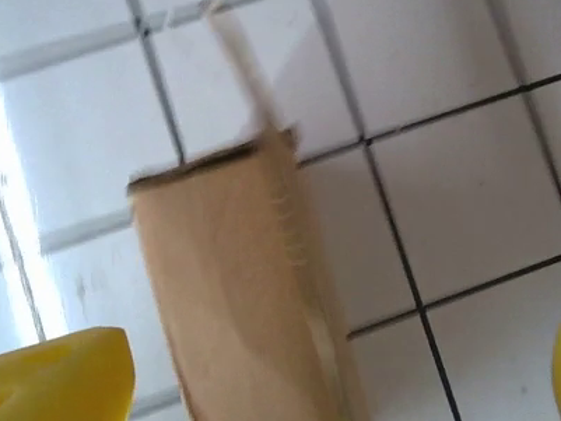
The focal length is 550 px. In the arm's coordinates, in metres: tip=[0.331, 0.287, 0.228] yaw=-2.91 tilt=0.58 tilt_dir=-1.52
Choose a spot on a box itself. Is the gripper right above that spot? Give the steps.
Box itself: pixel (274, 402)
Going straight down, the gripper lands at: (312, 295)
Error right in the image ≈ -0.011 m
Error up in the image ≈ -0.029 m
Image right, in the arm's axes = (cos(yaw), sin(yaw)) = (cos(-2.91), sin(-2.91)) = (-0.973, -0.230)
Image up, in the arm's axes = (-sin(yaw), cos(yaw)) = (0.230, -0.973)
Move = error right × image right + error up × image up = -0.011 × (-0.973, -0.230) + (-0.029) × (0.230, -0.973) = (0.004, 0.031) m
Goal = tip + move = (0.331, 0.287) + (0.004, 0.031) = (0.335, 0.318) m
Distance to move = √(0.004² + 0.031²) = 0.031 m
Lined up (within 0.02 m)? 0.031 ≥ 0.02, so no
